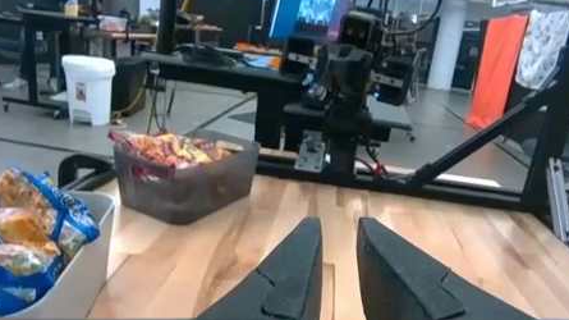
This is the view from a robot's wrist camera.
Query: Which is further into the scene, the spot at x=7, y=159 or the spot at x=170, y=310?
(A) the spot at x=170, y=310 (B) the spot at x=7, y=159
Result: B
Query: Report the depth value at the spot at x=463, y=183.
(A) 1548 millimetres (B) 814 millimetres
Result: B
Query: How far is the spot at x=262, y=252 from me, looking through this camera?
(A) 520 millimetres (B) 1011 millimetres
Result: A
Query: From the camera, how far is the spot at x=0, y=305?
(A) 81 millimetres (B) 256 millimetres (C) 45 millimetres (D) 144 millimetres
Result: B
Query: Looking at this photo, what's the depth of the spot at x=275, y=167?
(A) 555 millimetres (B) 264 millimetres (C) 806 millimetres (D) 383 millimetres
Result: C
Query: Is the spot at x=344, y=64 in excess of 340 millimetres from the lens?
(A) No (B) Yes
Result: B
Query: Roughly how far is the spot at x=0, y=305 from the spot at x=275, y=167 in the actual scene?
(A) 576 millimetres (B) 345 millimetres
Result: A
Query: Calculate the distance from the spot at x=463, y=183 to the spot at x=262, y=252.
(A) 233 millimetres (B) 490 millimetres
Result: B
